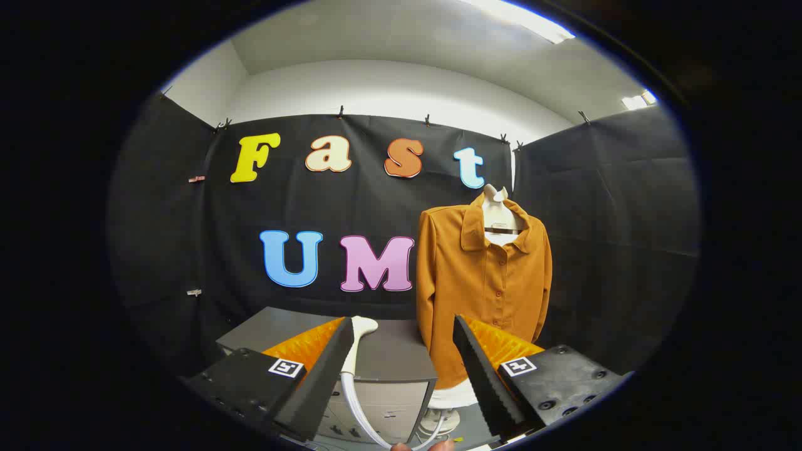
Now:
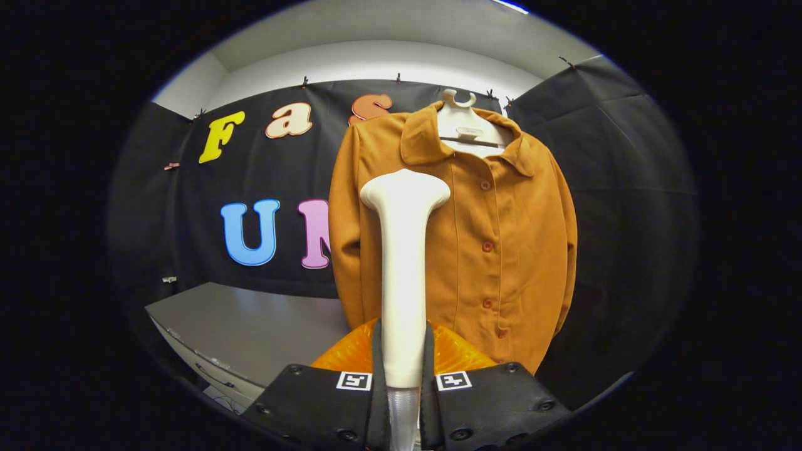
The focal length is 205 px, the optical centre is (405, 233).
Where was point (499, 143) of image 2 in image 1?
[513, 228]
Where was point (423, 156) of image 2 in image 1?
[473, 246]
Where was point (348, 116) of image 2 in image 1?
[383, 157]
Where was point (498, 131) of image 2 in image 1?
[514, 219]
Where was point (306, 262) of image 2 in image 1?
[344, 286]
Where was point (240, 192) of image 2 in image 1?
[282, 221]
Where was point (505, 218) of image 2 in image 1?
[510, 278]
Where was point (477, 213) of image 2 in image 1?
[495, 277]
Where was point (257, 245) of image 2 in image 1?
[298, 270]
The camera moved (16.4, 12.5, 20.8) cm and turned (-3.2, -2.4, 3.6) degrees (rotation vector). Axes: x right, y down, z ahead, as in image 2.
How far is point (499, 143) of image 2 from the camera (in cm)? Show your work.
In image 1: (513, 228)
Lens distortion: too large to triangulate
Depth by eye: about 30.8 cm
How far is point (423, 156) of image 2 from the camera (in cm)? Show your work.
In image 1: (473, 246)
Lens distortion: too large to triangulate
Depth by eye: about 27.6 cm
